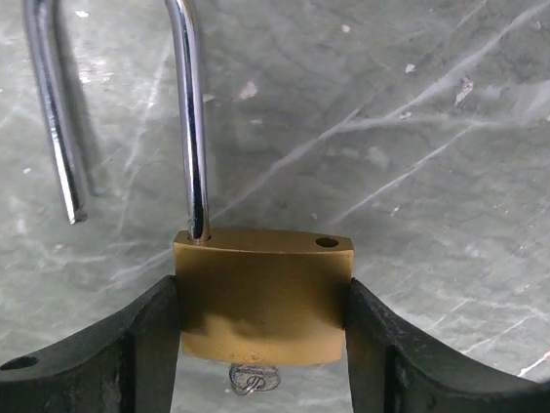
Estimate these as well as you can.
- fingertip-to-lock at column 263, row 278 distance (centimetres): 1.9
